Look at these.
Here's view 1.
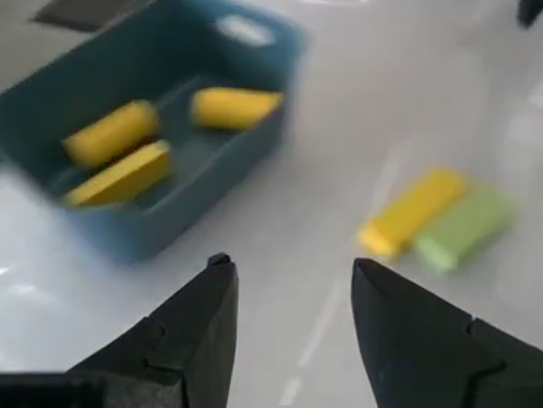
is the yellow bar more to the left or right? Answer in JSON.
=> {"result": "right"}
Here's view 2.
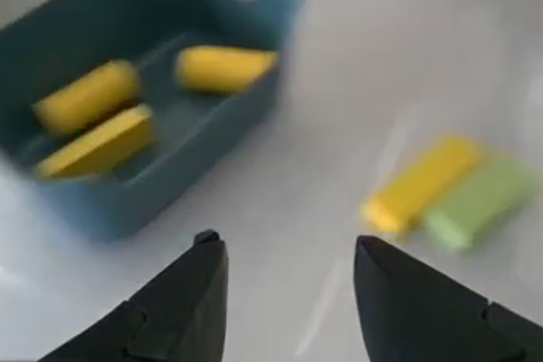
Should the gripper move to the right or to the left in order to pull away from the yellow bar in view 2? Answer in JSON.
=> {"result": "left"}
